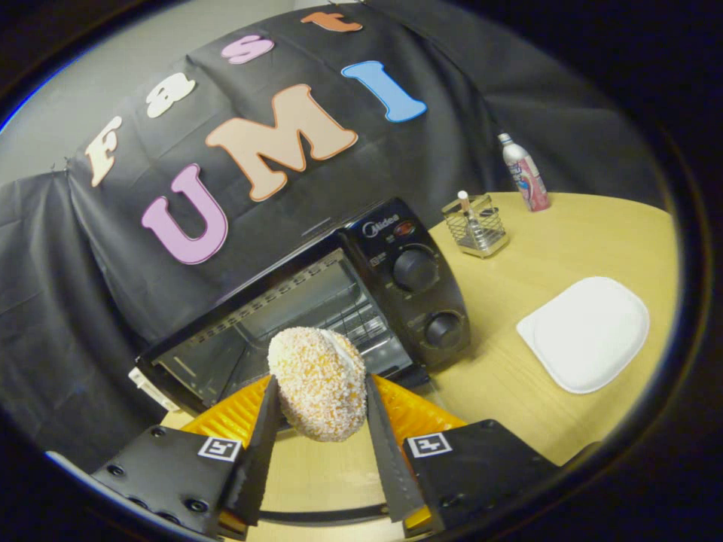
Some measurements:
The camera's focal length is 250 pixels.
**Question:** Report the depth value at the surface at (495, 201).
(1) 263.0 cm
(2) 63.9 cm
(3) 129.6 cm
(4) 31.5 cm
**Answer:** (2)

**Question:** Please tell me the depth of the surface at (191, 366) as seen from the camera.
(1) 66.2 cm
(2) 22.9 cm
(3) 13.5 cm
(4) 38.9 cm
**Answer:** (2)

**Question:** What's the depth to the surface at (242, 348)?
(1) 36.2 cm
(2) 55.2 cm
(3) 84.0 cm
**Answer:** (1)

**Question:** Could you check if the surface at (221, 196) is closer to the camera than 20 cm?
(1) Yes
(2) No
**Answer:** (2)

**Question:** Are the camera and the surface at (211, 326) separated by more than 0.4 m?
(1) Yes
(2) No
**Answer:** (2)

